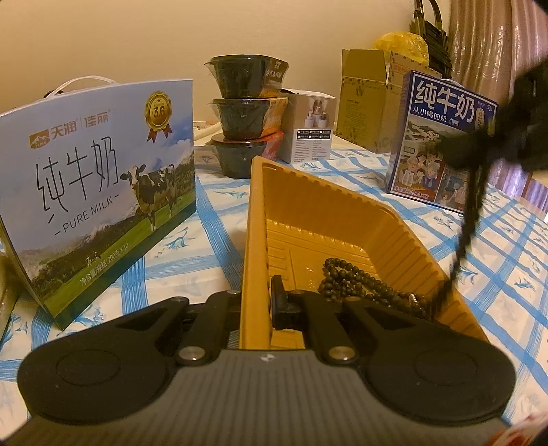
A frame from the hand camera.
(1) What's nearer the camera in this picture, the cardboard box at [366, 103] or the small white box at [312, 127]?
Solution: the small white box
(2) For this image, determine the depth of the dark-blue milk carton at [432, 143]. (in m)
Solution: roughly 0.453 metres
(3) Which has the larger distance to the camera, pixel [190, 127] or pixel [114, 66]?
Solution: pixel [114, 66]
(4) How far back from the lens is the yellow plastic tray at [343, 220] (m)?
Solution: roughly 0.330 metres
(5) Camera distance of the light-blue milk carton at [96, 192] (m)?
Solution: roughly 0.205 metres
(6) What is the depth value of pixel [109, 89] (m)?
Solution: roughly 0.183 metres
